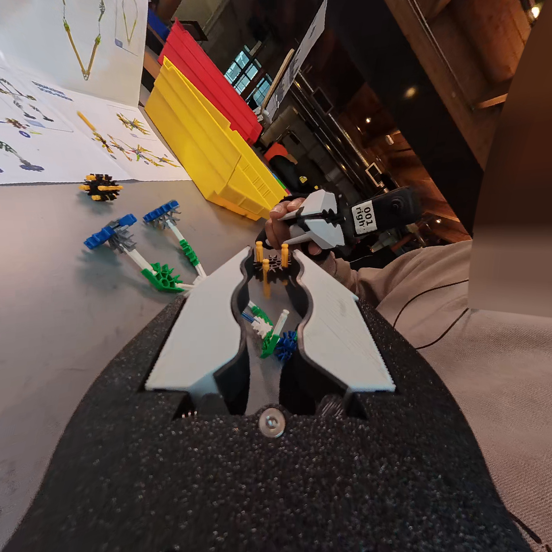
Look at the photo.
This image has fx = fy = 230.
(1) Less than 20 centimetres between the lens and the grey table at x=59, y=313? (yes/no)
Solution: yes
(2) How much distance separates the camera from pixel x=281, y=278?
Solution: about 13.4 centimetres
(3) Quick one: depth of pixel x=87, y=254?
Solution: about 16.9 centimetres
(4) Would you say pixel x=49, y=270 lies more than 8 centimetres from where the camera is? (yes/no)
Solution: yes
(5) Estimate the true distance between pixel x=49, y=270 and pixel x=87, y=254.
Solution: about 2.9 centimetres
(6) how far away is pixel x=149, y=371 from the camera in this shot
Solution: about 6.7 centimetres
